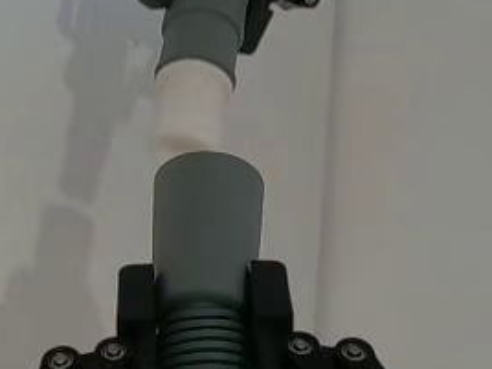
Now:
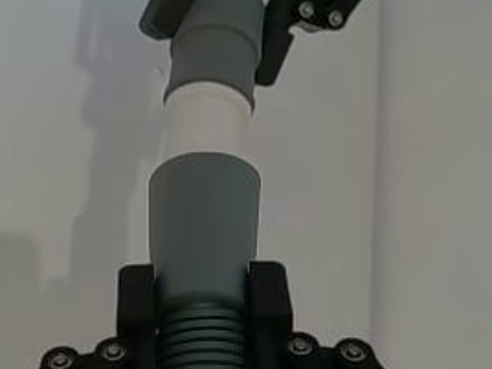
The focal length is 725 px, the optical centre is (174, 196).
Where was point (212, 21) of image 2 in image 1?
[204, 0]
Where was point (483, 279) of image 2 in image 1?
[421, 251]
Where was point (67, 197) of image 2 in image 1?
[48, 156]
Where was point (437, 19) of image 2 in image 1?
[391, 7]
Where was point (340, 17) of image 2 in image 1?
out of view
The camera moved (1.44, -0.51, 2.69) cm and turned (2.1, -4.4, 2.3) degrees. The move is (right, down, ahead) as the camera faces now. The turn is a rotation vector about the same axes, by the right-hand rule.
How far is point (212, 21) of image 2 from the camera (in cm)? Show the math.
In image 1: (204, 0)
Lens distortion: small
Corrected for the turn = (204, 0) rotated by (-2.1, 4.4, -2.3) degrees = (252, 25)
Disparity in x = 252 - 212 = 40 px
Pixels from centre = 252 - 174 = 78 px
Depth = (focal length * move right - pixels from centre * move ahead) / disparity = (725 * 1.44 - 78 * 2.69) / 40 = (1044 - 209.82) / 40 = 834.18 / 40 = 20.9 cm
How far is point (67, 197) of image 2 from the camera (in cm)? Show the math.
In image 1: (48, 156)
Lens distortion: small
Corrected for the turn = (48, 156) rotated by (-2.1, 4.4, -2.3) degrees = (104, 187)
Disparity in x = 104 - 67 = 37 px
Pixels from centre = 104 - 174 = -70 px
Depth = (focal length * move right - pixels from centre * move ahead) / disparity = (725 * 1.44 - (-70) * 2.69) / 37 = (1044 - (-188.3)) / 37 = 1232.3 / 37 = 33.3 cm
